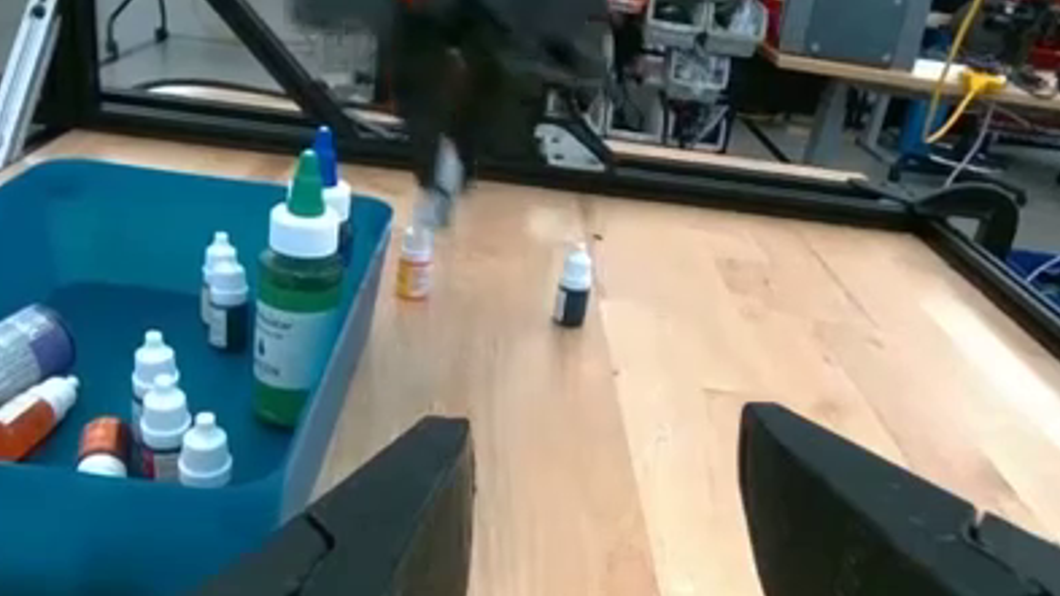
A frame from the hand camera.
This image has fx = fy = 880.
Q: If a loop walks image rows from top to bottom, which of the taller green bottle at (300, 271) or the small white-capped bottle at (206, 459) does it hit last?
Options: the taller green bottle | the small white-capped bottle
A: the small white-capped bottle
Q: Which way should the camera pan to bring the small white-capped bottle at (206, 459) to the middle of the frame: left or right?
Options: left | right
A: left
